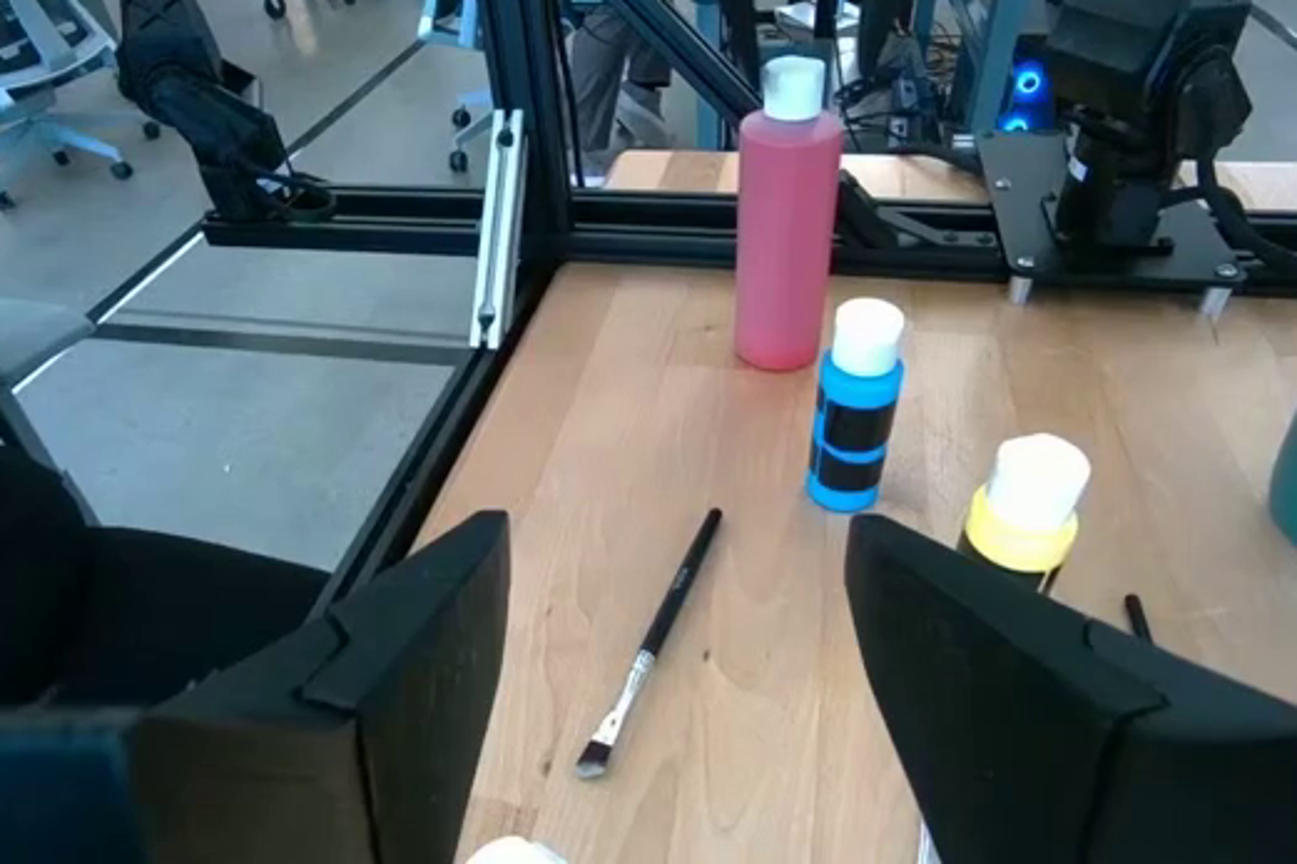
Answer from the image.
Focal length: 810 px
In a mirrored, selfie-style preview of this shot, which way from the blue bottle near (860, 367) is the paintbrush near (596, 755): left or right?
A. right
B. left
A
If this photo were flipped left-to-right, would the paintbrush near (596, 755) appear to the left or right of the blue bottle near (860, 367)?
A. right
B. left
A
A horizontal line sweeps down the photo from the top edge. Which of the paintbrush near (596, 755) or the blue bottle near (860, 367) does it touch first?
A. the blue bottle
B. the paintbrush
A
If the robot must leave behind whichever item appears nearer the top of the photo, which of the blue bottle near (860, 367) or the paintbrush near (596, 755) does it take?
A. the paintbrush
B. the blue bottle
A
